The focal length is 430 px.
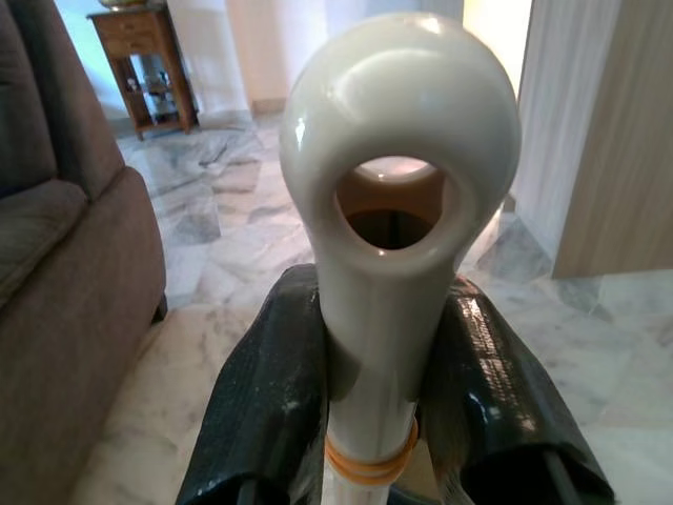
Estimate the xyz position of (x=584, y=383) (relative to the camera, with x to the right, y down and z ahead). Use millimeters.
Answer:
(507, 278, 895)

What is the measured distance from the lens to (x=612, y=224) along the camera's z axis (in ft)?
3.50

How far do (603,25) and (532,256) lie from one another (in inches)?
24.08

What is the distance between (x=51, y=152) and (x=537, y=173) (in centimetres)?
116.8

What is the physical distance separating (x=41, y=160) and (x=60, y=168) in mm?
34

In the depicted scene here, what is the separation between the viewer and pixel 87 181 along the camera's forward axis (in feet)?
2.81

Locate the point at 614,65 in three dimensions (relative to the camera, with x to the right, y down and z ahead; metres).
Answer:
(0.548, -0.371, 0.860)

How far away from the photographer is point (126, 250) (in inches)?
36.03

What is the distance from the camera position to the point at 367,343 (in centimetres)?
7.0

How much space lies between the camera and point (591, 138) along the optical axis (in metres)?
0.94

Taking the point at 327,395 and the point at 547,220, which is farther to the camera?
the point at 547,220

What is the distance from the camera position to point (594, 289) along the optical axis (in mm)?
1115

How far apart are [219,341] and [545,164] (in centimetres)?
98.0

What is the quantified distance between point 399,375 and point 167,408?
101.6cm

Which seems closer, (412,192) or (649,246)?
(412,192)

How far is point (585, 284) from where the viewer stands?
1.14 meters

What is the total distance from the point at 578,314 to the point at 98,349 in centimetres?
107.4

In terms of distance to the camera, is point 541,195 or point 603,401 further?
point 541,195

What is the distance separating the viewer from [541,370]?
0.252 ft

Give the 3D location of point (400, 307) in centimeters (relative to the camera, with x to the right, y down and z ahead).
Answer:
(0.9, 0.8, 6.3)

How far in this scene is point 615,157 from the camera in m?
0.96

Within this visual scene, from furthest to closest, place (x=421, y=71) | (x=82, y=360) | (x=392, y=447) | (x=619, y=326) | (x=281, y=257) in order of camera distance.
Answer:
(x=281, y=257), (x=619, y=326), (x=82, y=360), (x=392, y=447), (x=421, y=71)

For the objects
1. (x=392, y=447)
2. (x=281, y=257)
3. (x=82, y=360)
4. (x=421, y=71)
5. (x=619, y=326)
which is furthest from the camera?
(x=281, y=257)
